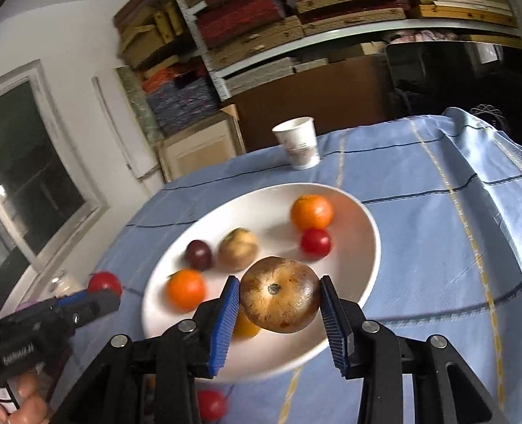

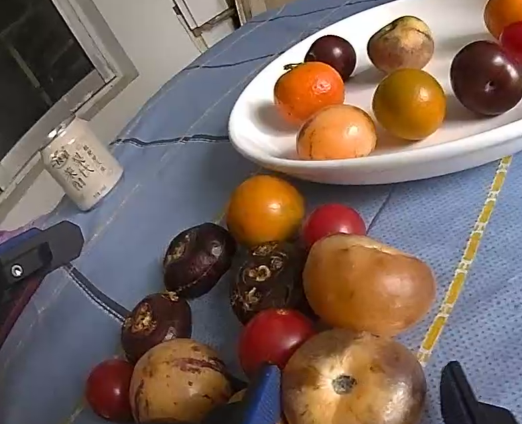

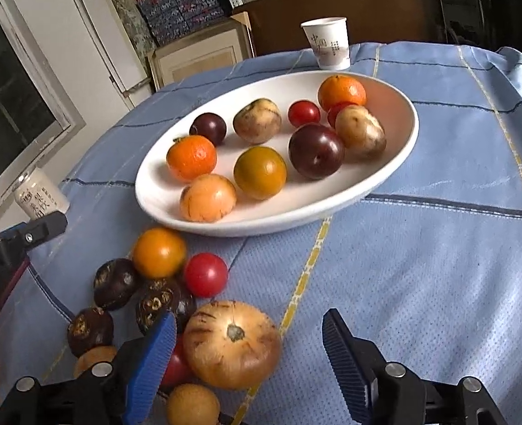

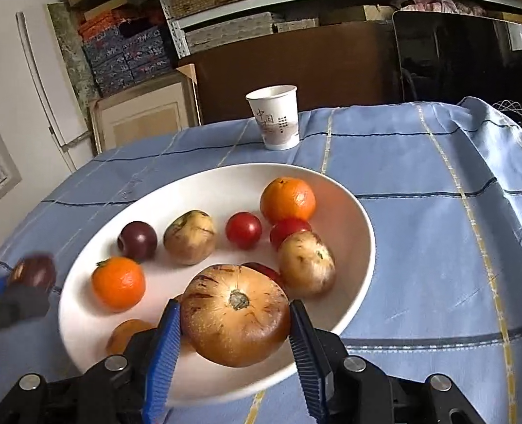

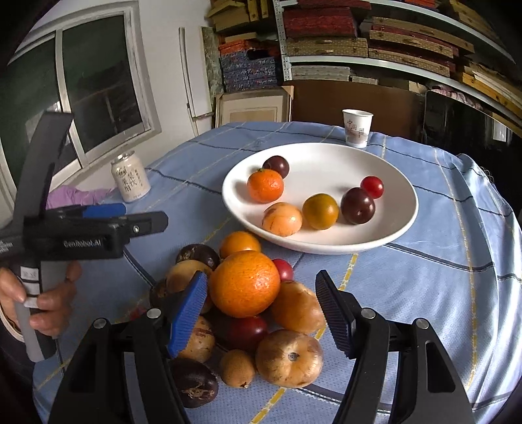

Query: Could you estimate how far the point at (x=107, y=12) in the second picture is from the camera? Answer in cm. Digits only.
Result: 132
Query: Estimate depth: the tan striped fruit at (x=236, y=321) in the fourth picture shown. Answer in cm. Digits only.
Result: 11
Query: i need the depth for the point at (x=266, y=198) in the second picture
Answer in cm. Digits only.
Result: 19
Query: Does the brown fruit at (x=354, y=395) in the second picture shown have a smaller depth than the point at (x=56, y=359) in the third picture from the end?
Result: yes
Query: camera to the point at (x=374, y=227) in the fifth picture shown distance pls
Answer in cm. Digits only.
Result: 20
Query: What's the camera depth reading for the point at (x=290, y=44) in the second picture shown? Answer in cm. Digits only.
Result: 49
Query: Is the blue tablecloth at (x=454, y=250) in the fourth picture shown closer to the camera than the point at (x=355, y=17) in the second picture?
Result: yes
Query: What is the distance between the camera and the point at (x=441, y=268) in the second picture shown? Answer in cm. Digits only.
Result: 15
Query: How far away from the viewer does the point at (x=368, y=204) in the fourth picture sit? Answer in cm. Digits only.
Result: 28
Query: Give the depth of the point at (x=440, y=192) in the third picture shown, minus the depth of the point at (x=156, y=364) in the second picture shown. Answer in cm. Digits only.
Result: 3
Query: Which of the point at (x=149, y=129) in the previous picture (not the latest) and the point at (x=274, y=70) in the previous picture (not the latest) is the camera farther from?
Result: point at (x=149, y=129) in the previous picture (not the latest)
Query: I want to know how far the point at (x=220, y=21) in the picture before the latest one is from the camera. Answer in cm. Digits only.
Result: 115
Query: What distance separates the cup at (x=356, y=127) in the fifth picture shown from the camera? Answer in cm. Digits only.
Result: 38
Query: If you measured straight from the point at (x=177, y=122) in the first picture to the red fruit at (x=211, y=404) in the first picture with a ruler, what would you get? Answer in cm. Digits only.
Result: 171
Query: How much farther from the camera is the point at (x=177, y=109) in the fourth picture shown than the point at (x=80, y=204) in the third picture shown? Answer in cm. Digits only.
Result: 92
